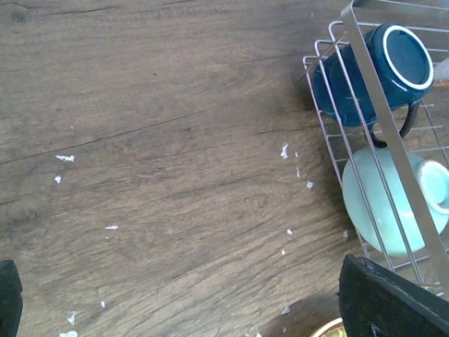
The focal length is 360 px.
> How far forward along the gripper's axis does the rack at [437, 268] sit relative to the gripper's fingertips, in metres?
Approximately 0.149 metres.
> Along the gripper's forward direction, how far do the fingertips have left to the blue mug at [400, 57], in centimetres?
The blue mug at [400, 57] is 28.6 centimetres ahead.
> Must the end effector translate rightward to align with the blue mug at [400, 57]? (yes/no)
yes
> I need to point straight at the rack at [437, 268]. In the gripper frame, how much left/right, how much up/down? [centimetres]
The gripper should go 20.8 centimetres right and 13.6 centimetres down.
